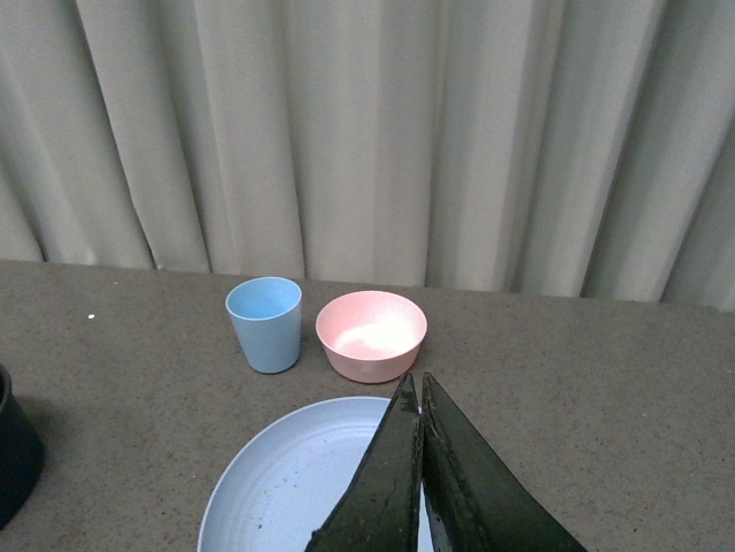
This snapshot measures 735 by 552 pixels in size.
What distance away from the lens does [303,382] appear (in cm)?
48.5

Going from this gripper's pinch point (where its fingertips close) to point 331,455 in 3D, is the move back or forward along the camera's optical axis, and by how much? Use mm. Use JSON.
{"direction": "forward", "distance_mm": 295}

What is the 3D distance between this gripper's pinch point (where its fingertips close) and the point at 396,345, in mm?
429

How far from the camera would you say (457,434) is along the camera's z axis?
0.259 feet

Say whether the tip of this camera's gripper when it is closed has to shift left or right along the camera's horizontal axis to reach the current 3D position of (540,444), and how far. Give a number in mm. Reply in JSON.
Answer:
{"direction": "right", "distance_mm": 150}

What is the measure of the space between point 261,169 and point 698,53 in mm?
494

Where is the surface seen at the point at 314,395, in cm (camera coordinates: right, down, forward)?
(-5.5, 11.6, 46.9)

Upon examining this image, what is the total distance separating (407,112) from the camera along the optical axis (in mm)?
517

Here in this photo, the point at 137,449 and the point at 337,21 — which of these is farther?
the point at 337,21

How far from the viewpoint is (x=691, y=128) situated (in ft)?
1.638

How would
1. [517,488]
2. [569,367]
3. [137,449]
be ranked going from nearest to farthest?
1. [517,488]
2. [137,449]
3. [569,367]

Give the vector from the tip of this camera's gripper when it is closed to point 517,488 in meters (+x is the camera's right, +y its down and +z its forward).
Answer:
(0.014, 0.008, -0.033)

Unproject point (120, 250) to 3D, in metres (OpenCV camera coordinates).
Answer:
(-0.367, -0.047, 0.673)

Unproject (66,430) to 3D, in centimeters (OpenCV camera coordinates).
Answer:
(-28.9, 14.3, 43.4)

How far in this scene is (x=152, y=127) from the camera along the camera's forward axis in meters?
0.546

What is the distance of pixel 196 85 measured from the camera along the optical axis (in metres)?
0.541

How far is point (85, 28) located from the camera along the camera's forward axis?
0.485 metres

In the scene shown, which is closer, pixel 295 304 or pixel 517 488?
pixel 517 488

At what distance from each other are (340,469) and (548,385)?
0.238 metres

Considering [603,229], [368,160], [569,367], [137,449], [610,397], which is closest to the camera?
[137,449]

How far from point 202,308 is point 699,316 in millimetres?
641

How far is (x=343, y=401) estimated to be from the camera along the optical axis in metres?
0.419

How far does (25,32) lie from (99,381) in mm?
391

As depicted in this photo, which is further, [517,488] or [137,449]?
[137,449]

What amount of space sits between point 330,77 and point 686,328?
522 mm

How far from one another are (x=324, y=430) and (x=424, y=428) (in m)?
0.348

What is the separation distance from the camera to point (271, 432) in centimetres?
39.2
